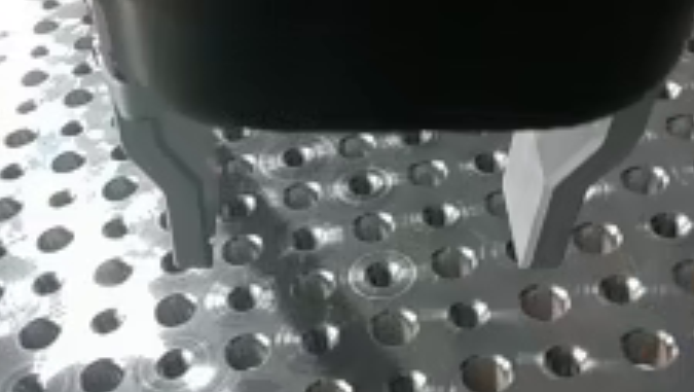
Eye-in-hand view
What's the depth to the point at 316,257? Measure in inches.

approx. 7.6 in

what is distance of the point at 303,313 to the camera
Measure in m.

approx. 0.183 m

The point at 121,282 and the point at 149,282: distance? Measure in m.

approx. 0.006 m

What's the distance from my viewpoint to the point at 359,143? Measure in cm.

approx. 21.9 cm

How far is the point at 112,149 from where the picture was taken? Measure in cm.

approx. 23.3 cm

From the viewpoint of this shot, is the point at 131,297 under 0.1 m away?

nope

